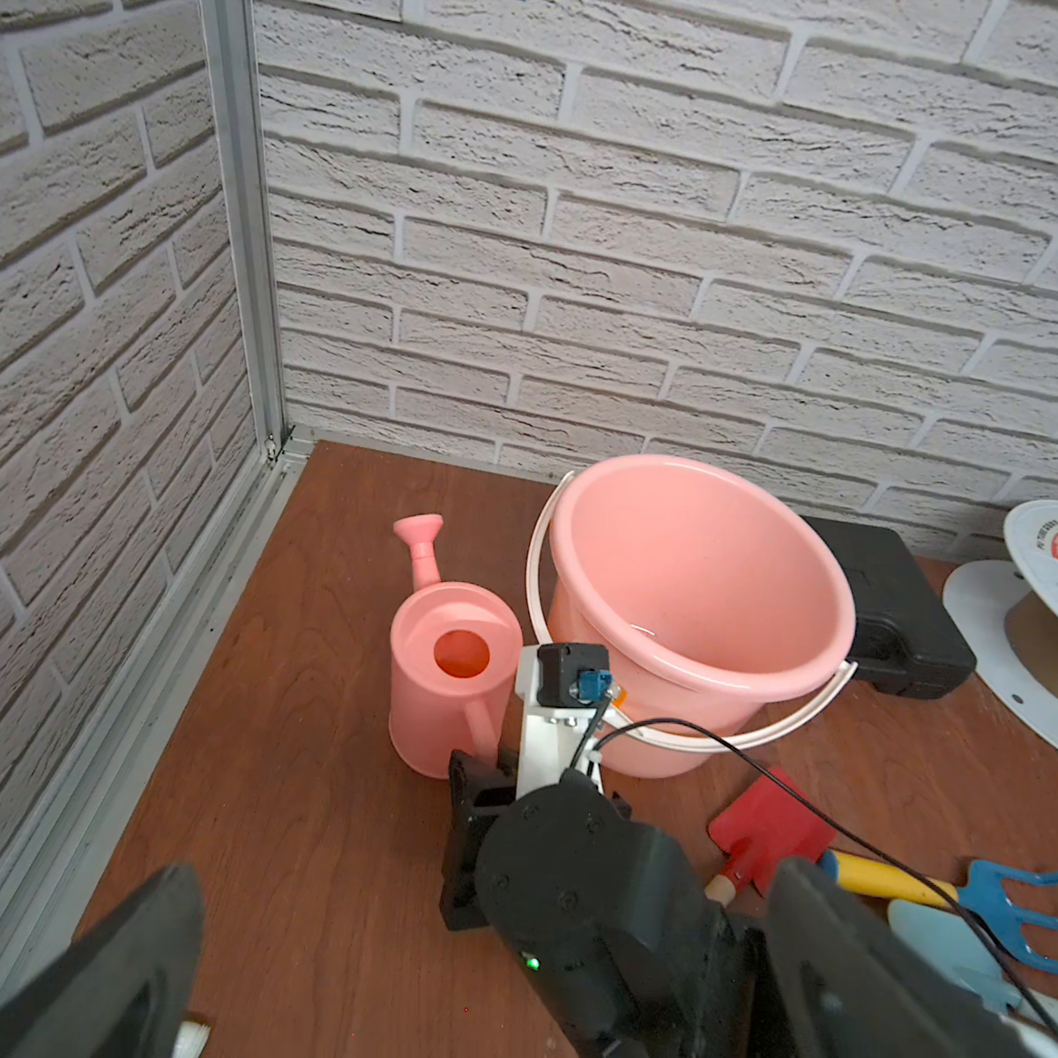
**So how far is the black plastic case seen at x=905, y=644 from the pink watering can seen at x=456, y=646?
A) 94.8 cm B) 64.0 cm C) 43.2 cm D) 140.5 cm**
C

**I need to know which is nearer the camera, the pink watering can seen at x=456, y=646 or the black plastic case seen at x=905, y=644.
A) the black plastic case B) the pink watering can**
B

